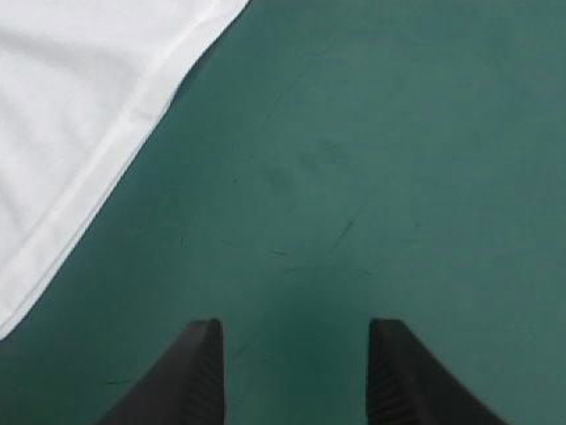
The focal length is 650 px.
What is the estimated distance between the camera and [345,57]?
364 millimetres

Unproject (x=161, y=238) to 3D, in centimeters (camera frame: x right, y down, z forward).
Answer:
(-6.6, 1.4, 35.4)

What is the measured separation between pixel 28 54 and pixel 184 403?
332 millimetres

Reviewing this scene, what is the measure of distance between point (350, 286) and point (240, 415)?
0.088 metres

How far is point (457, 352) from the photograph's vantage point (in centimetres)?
34.0

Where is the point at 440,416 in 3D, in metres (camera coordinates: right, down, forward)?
(0.020, 0.026, 0.085)

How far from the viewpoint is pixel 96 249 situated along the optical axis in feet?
1.164

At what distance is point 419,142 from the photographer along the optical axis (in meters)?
0.356

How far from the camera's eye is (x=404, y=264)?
0.347 metres

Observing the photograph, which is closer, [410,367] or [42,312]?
[410,367]

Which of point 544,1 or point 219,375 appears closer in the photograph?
point 219,375

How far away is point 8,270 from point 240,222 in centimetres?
12.8

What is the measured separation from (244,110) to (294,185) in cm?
5.1

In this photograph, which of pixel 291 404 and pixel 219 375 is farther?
pixel 291 404

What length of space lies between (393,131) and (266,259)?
9.9 centimetres

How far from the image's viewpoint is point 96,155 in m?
0.361

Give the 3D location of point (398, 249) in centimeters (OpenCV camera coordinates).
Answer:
(6.2, 2.0, 34.8)

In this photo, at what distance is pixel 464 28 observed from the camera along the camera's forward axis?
0.364 metres

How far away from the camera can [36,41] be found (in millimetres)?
372

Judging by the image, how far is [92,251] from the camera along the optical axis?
1.164 ft

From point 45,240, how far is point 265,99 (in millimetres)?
144
